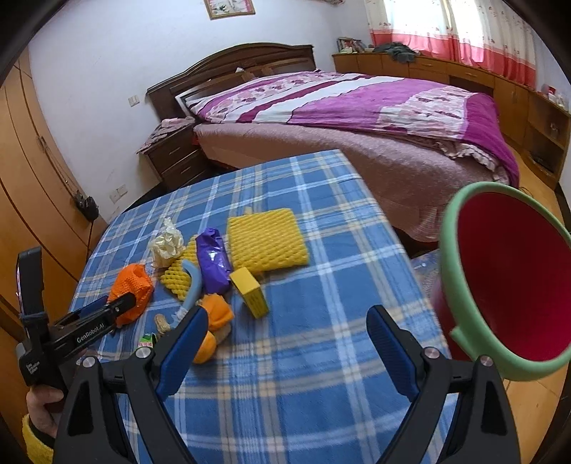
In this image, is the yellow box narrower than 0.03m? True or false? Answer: True.
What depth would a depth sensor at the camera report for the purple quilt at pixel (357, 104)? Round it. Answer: 0.69m.
